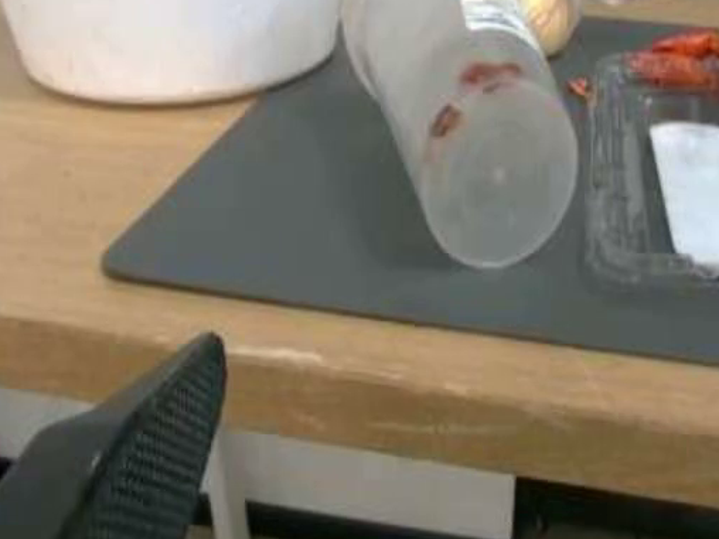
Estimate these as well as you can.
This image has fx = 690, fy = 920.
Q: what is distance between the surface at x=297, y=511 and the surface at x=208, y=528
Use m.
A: 0.157
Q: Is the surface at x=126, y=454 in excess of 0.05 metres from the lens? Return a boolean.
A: True
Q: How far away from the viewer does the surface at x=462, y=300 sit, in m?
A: 0.235
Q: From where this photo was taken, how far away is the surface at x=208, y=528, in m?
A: 1.198
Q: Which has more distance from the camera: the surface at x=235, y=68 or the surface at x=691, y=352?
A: surface at x=235, y=68
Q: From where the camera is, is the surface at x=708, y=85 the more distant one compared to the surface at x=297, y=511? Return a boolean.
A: False
